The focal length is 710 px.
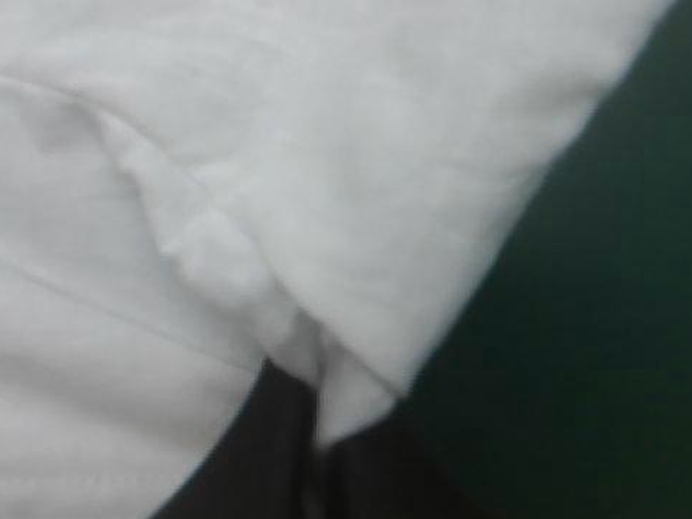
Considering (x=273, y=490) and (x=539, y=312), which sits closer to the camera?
(x=273, y=490)

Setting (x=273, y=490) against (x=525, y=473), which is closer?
(x=273, y=490)

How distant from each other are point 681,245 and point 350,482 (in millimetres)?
66

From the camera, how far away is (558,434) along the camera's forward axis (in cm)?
12.3

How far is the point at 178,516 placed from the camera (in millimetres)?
73

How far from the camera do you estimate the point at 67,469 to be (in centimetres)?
12.0

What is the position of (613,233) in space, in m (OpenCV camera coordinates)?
(0.041, -0.004, 0.113)

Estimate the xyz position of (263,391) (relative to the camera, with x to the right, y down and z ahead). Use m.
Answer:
(-0.012, 0.019, 0.102)

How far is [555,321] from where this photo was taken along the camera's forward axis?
118 millimetres

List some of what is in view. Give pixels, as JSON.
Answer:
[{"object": "T-shirt", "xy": [146, 195]}]

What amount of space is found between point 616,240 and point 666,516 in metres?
0.050

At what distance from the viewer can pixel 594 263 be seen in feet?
0.377

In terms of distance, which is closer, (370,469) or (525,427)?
(370,469)

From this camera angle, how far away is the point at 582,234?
11.4 centimetres

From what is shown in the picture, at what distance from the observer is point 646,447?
0.124 m

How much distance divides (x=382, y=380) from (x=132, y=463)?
0.045 meters

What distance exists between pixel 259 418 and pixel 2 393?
52 mm

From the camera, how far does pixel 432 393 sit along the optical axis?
0.121m
